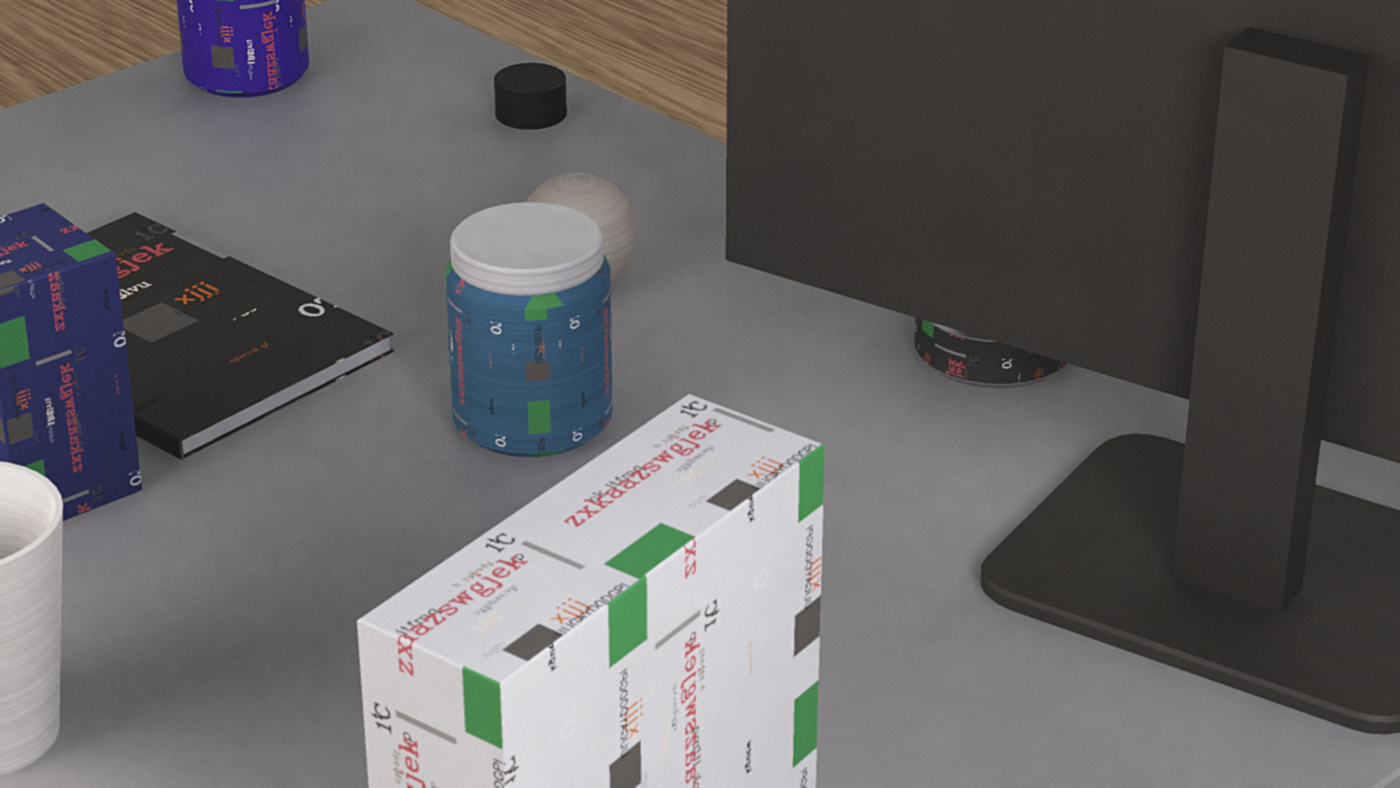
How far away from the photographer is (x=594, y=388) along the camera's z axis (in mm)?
1476

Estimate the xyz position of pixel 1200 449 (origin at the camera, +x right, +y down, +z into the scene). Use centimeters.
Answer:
(22.8, 2.5, 133.3)

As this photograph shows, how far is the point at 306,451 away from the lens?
1489mm

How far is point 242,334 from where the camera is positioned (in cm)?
157.0

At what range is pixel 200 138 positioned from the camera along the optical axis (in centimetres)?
180.7

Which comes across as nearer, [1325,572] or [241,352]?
[1325,572]

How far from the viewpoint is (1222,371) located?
1.308m

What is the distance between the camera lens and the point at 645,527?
1007 millimetres

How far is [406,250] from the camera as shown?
66.09 inches

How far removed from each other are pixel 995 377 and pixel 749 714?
0.501m

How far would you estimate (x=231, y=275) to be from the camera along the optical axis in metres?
1.628

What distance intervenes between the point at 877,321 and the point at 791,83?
23.6 centimetres

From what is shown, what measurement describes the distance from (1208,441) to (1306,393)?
0.191 feet

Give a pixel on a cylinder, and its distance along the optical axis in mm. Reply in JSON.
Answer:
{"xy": [530, 96], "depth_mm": 1806}

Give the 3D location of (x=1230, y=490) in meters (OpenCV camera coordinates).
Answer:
(0.242, 0.044, 1.334)

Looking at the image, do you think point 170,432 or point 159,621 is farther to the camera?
point 170,432

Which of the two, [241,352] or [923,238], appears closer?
[923,238]

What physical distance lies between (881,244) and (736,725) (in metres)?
0.408
